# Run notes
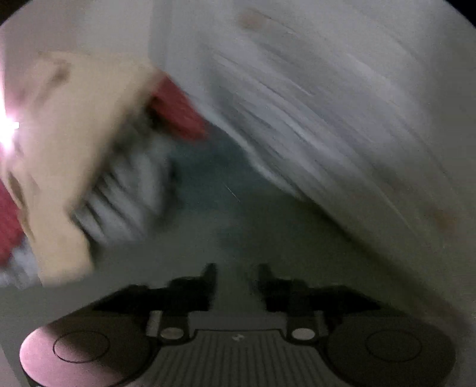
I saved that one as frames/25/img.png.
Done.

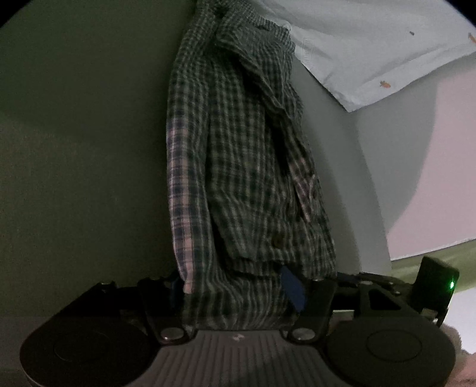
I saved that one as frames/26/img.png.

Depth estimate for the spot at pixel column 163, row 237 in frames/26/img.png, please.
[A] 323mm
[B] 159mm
B
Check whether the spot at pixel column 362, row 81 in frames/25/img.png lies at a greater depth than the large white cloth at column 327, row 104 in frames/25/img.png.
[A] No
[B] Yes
A
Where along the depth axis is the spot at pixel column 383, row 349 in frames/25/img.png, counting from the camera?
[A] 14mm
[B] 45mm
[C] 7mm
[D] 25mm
B
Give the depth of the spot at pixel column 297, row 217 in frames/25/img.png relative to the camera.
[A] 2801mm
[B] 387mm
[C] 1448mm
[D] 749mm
B
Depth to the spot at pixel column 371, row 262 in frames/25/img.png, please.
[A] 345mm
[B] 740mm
A
